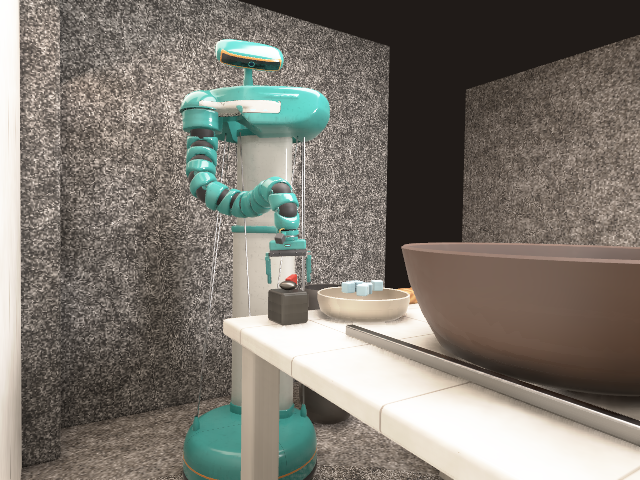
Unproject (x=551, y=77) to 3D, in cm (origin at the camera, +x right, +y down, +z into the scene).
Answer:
(175.6, -123.2, 331.7)

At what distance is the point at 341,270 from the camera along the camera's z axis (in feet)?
9.95

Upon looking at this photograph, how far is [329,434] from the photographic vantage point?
216.0 cm

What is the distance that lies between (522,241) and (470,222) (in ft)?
1.76

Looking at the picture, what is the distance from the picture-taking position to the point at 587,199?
3.10m

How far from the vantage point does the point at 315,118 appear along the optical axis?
65.83 inches

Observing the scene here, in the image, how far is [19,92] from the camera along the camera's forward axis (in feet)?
5.71

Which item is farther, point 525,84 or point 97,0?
point 525,84

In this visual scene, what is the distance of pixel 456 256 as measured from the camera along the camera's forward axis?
2.559 feet

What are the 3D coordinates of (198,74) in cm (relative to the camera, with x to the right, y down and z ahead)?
(-68.5, -93.3, 246.5)

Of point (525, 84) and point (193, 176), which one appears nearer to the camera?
point (193, 176)

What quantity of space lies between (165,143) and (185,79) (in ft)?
1.25

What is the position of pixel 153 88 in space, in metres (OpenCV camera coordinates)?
(-0.891, -0.811, 2.341)

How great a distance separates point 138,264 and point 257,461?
1.42 metres

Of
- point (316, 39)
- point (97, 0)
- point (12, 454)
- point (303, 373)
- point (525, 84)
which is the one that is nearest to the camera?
point (303, 373)

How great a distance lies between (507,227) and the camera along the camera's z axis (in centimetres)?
363.7

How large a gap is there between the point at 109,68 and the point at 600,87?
10.234 feet

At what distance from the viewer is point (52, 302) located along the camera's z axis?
72.71 inches

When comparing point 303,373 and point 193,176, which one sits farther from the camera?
point 193,176

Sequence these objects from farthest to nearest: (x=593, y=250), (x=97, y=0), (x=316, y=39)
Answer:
(x=316, y=39) → (x=97, y=0) → (x=593, y=250)

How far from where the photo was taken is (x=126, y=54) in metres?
2.27

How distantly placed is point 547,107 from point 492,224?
100.6 centimetres

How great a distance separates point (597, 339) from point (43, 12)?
2.21 metres
